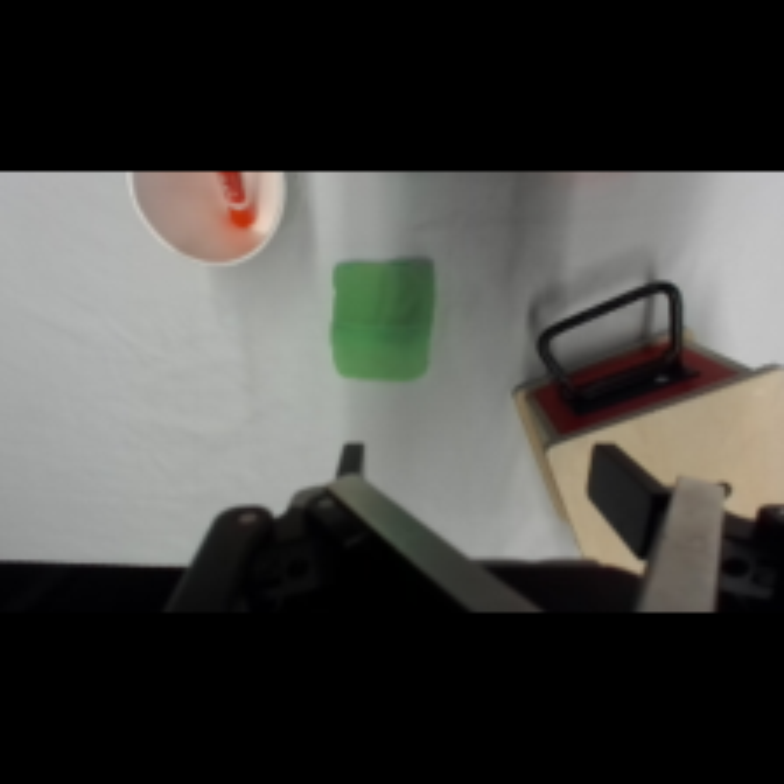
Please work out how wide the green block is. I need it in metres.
0.075
